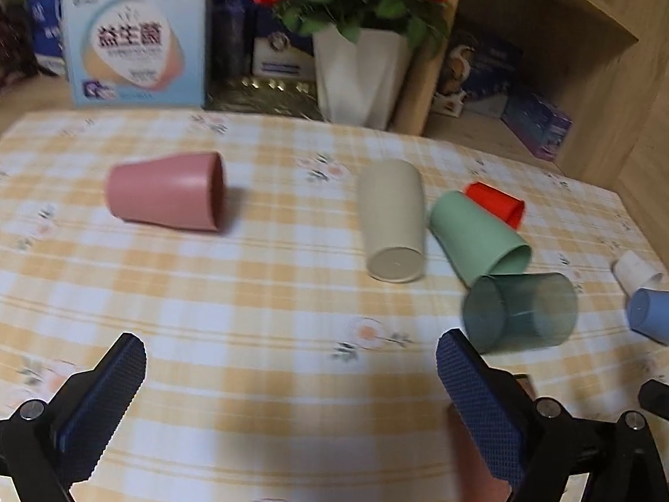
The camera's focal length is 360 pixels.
### Going by the picture, should the red cup seen at (504,207) be shifted right or left to make it more off-centre?
right

### Suppose the beige cup seen at (391,193) leans over sideways onto the red cup seen at (504,207). Which side of the beige cup seen at (391,193) should be propped, left or right, camera's view?
right

